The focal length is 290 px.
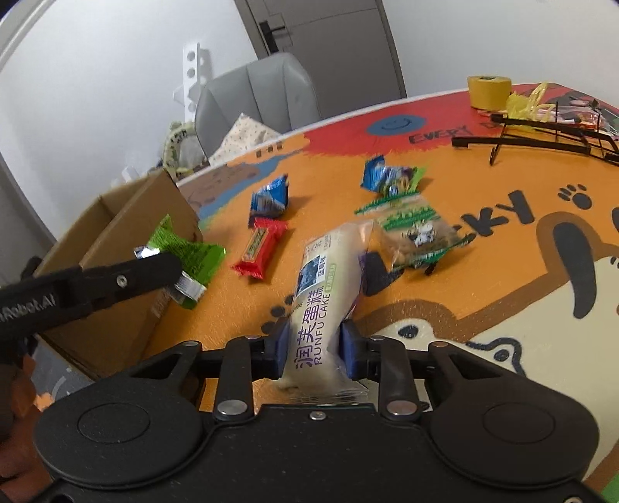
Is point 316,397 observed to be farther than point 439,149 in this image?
No

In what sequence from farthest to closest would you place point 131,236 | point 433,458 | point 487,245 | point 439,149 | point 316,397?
point 439,149 > point 131,236 > point 487,245 > point 316,397 > point 433,458

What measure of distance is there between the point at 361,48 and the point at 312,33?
1.105ft

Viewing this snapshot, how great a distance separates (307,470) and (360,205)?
25.9 cm

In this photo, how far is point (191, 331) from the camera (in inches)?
8.91

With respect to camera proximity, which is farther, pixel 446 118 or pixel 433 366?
pixel 446 118

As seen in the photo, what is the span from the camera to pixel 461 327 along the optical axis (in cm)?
15.9

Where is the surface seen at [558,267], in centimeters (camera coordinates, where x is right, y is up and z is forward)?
(17.6, -0.9, 15.6)

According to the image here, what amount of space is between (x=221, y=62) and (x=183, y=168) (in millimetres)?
746

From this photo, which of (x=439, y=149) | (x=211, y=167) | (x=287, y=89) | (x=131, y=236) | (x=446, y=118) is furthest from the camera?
(x=287, y=89)

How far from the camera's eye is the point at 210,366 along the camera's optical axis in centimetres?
8.7

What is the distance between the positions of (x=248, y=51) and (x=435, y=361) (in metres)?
1.989

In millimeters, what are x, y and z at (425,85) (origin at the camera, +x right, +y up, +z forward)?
(629, 993, 1397)

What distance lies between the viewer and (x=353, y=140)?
40.6 centimetres

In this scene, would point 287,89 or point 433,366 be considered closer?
point 433,366

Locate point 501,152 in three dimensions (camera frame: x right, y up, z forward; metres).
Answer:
(0.217, 0.122, 0.277)

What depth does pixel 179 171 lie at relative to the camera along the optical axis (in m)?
1.598

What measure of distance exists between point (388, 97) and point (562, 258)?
1991 mm

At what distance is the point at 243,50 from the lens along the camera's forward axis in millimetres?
1466

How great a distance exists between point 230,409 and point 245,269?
19.3 cm

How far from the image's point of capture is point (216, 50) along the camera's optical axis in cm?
142.5

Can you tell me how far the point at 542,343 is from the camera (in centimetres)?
12.9

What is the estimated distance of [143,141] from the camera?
171.2 centimetres
